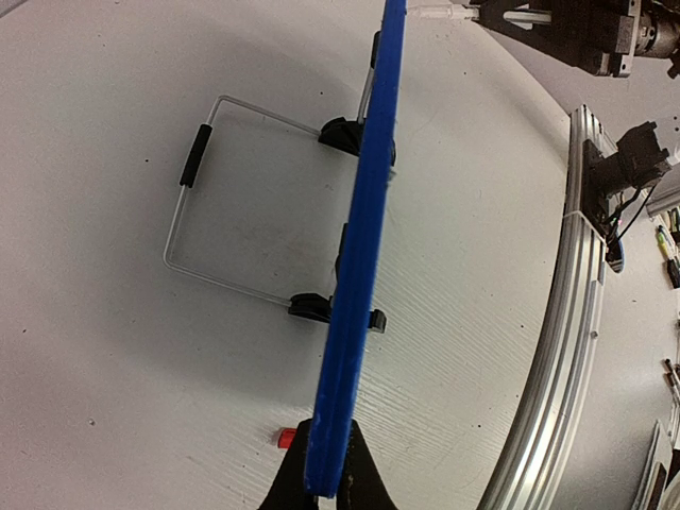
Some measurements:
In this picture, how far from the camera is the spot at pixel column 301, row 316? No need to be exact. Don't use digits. Twenty-six centimetres.
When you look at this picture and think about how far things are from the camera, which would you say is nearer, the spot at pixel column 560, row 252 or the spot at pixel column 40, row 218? The spot at pixel column 40, row 218.
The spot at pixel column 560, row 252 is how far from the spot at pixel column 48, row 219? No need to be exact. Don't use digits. Fifty-six centimetres.
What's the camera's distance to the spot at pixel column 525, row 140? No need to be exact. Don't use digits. Forty-seven centimetres.
